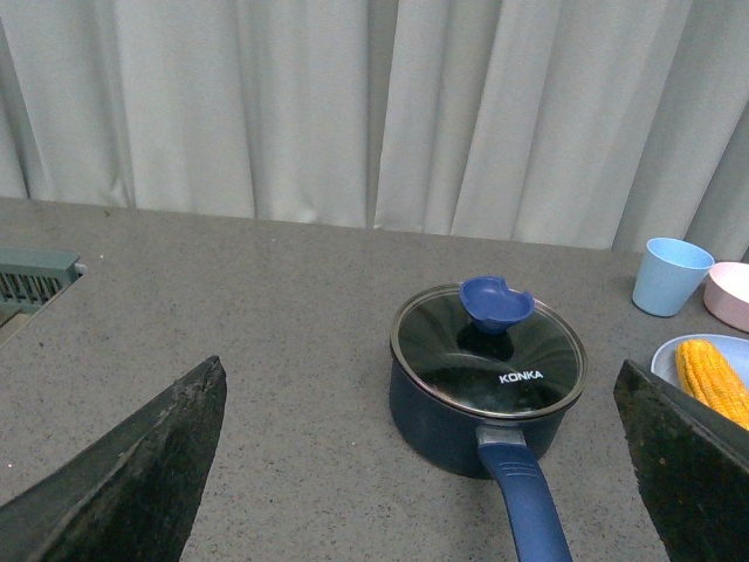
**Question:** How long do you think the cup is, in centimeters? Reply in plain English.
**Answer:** It's 10.7 cm long.

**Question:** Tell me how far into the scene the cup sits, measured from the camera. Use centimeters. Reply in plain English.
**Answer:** The cup sits about 55.9 cm away.

